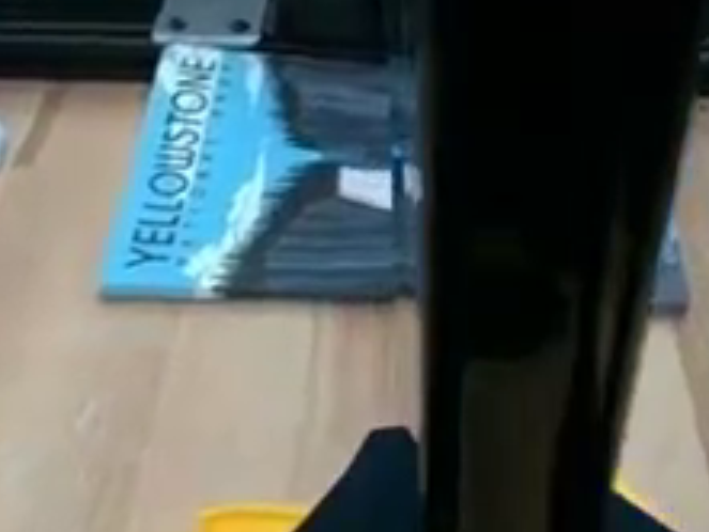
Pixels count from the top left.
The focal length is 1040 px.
[INFO] pixel x=453, y=418 z distance from camera (millimeters): 60
[INFO] pixel x=17, y=331 z distance from camera (millimeters): 380
[INFO] pixel x=678, y=479 z distance from camera (millimeters): 317
[INFO] pixel x=59, y=482 z distance from camera (millimeters): 324
[INFO] pixel x=659, y=382 z distance from camera (millimeters): 349
[INFO] pixel x=174, y=283 z distance from camera (millimeters): 394
